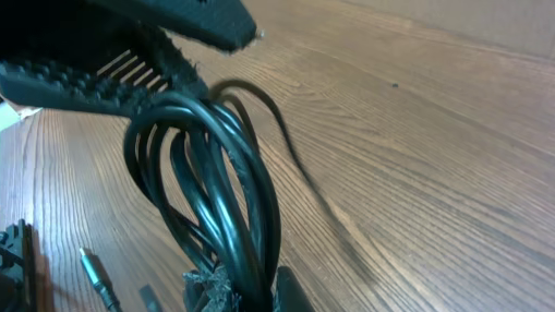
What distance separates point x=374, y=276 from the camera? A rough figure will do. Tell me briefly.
Looking through the camera, point x=374, y=276 is about 35cm away.
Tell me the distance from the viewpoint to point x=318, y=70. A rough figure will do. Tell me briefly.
Looking through the camera, point x=318, y=70 is about 63cm away.
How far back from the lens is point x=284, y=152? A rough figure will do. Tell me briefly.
Point x=284, y=152 lies at roughly 51cm from the camera.
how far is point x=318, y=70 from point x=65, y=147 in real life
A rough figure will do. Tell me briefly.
The distance separating point x=65, y=147 and point x=318, y=70 is roughly 50cm.
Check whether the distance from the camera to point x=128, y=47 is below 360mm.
Yes
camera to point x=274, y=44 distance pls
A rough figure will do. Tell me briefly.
From the lens, point x=274, y=44 is about 74cm away.
